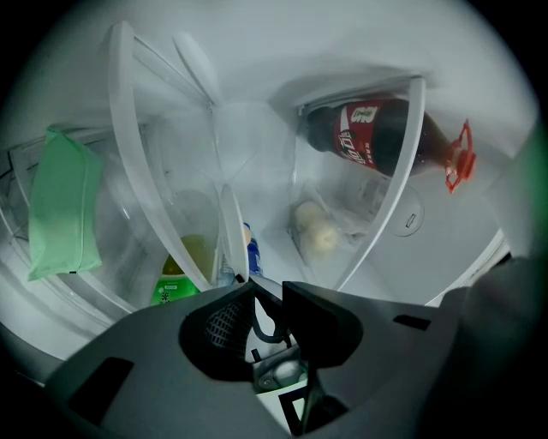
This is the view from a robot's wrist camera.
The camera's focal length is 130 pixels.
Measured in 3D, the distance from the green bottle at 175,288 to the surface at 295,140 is 17.0 inches.
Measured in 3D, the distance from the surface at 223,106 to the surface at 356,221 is 16.8 inches.
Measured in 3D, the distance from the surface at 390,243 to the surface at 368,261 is 4.0 inches.
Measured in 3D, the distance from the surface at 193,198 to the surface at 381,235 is 21.1 inches.
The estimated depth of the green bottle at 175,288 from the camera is 7.9 inches.
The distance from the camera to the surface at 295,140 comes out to 11.7 inches.
